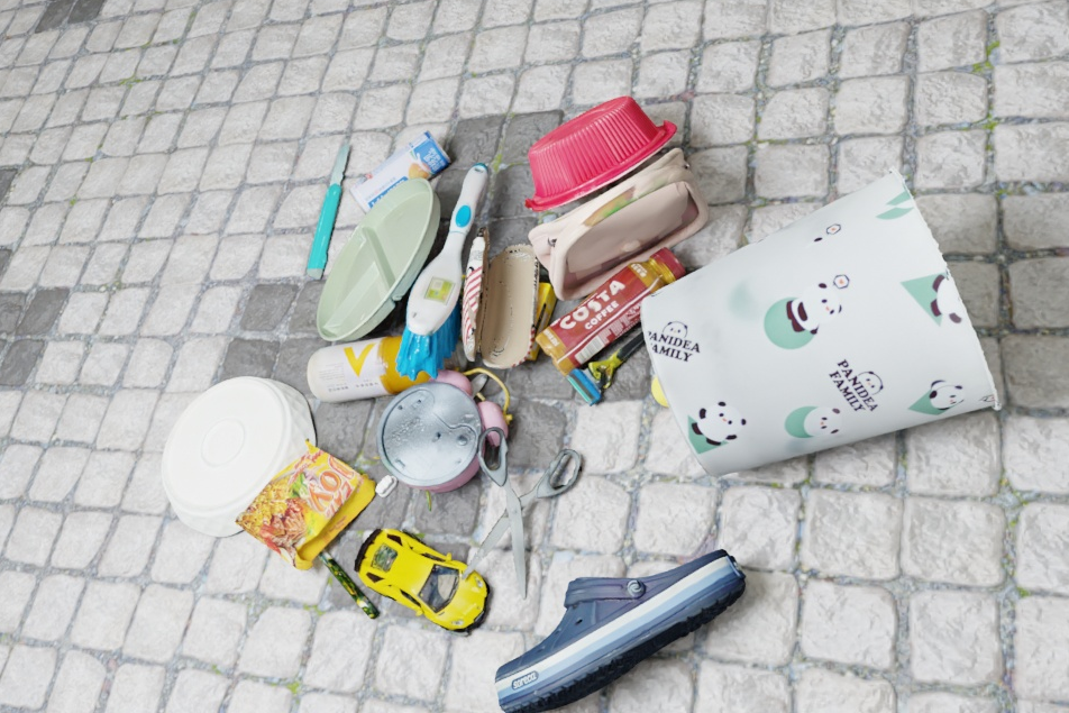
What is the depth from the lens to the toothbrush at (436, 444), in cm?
115.9
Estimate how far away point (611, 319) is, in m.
1.095
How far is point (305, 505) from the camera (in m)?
1.126
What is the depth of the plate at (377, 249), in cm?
125.2
